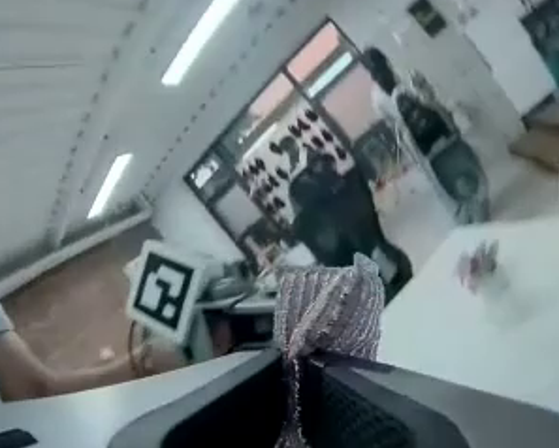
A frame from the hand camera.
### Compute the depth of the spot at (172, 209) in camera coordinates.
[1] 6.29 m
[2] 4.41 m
[2]

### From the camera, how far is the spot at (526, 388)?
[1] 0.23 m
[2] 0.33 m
[1]

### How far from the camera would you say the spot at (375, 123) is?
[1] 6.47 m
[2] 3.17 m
[2]

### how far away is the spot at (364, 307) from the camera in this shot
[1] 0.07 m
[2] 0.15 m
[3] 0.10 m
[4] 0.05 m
[3]

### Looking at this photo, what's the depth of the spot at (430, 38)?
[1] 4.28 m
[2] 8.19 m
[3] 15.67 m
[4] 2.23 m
[4]

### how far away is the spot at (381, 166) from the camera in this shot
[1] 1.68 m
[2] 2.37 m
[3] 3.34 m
[3]

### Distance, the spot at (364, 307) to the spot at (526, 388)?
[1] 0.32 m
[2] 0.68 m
[1]

